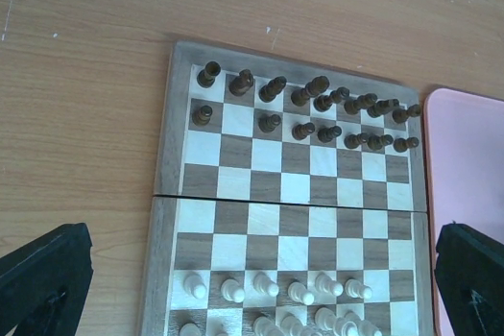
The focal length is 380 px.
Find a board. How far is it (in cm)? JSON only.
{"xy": [264, 263], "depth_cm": 33.2}
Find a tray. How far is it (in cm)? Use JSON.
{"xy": [486, 178], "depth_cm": 48.1}
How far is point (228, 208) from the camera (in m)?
0.33
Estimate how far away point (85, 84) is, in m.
0.34
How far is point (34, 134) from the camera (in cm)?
31.2
